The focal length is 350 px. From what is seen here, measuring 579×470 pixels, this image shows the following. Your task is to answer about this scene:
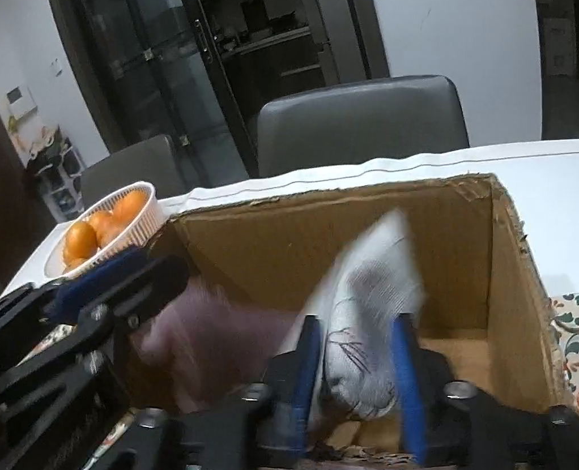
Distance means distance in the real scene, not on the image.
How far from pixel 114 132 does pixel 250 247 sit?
1.936 m

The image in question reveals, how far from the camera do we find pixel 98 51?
5.050 feet

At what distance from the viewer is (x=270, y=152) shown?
62.9 centimetres

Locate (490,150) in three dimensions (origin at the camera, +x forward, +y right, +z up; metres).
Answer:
(0.447, 0.295, 0.128)

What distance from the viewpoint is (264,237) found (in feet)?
0.785

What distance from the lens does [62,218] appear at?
1981mm

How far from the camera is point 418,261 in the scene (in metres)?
0.215

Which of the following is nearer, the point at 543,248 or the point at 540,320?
the point at 540,320

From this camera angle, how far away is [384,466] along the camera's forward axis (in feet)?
0.278

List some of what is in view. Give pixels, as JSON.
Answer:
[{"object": "white sock", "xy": [369, 312]}]

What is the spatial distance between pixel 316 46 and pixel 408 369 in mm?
1595

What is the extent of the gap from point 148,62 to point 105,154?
2.070 ft

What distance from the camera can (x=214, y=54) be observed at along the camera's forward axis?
1.402 m

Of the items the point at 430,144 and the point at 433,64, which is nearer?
the point at 430,144

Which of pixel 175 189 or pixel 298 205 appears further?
pixel 175 189

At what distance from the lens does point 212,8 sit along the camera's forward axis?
3132 millimetres

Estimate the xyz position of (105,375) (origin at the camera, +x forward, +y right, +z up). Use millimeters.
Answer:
(83, -54, -38)

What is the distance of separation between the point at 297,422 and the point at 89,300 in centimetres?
12.0
